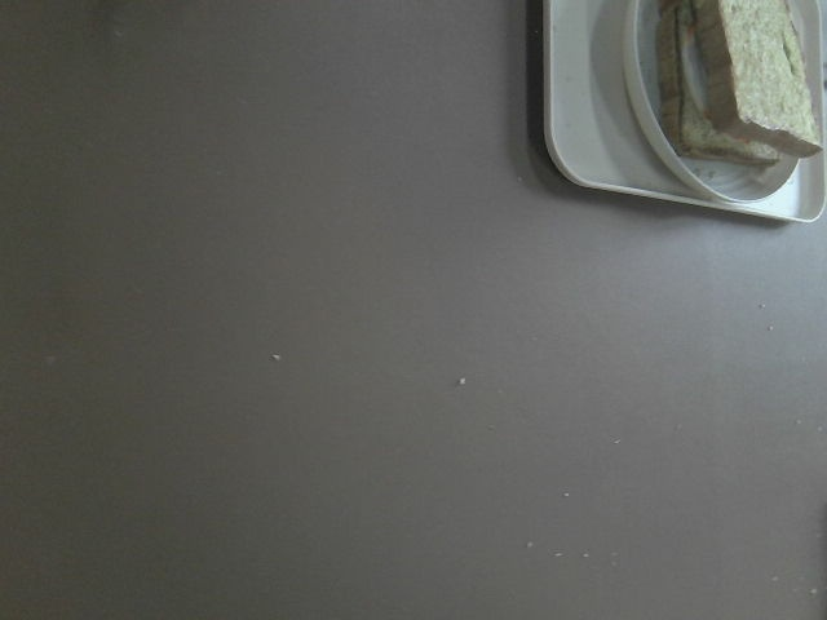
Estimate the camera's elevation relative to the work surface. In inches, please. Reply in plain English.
The camera is at 12 inches.
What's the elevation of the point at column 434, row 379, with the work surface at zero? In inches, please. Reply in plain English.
It's 0 inches up.
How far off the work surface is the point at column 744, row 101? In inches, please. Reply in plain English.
Its height is 3 inches.
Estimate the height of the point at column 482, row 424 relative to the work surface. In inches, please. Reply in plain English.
Its height is 0 inches.
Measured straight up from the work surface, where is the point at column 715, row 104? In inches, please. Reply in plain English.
Its height is 2 inches.
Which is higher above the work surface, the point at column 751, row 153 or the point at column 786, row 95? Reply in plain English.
It's the point at column 786, row 95.
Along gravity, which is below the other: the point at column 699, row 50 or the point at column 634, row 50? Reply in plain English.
It's the point at column 634, row 50.
